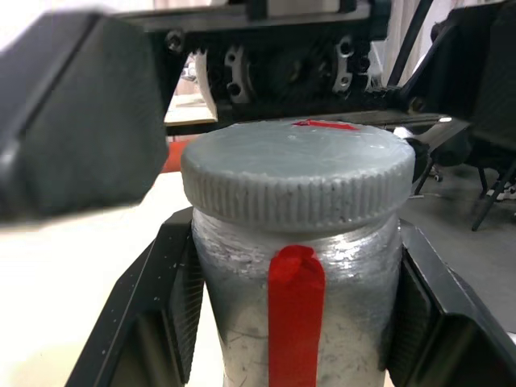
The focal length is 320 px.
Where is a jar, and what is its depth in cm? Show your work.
Location: (295, 323)
Endpoints: (198, 253), (401, 253)
Size in the image = 401 - 198 = 203 px
True size: about 4.2 cm
Distance = focal length * true size / size in the image = 320 * 4.2 / 203 = 6.6 cm
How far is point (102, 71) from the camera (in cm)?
6.2
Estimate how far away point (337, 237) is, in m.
0.06
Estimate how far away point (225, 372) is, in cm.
7.9
